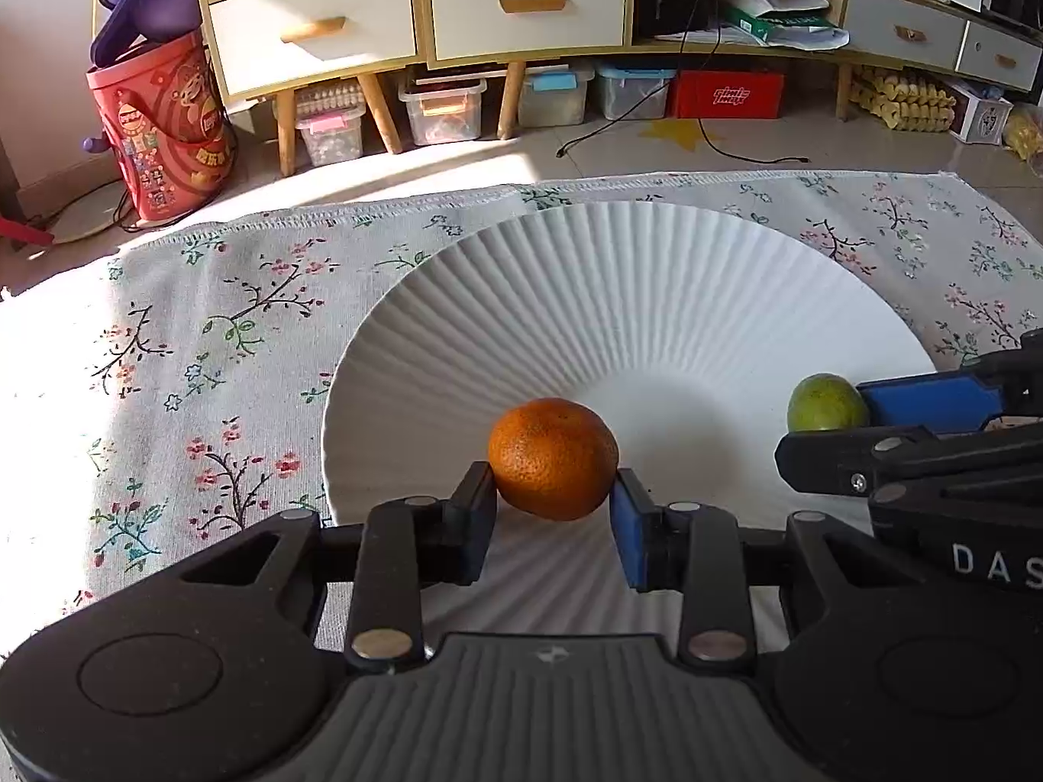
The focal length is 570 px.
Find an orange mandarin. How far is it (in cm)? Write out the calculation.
Position in the image: (554, 470)
Edges: (530, 513), (573, 401)
Size in pixels = √((573 - 530)² + (513 - 401)²) = 120 px
True size ≈ 3.1 cm
Distance from the camera = focal length × true size / size in pixels = 570 × 3.1 / 120 = 14.7 cm
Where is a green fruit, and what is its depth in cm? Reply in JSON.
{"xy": [827, 405], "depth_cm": 15.8}
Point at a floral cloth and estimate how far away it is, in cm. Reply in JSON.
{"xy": [188, 361], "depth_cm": 23.2}
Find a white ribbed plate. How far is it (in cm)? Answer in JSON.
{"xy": [631, 300], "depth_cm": 23.8}
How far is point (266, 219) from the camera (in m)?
0.300
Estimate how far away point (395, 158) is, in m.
1.072
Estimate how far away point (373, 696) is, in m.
0.050
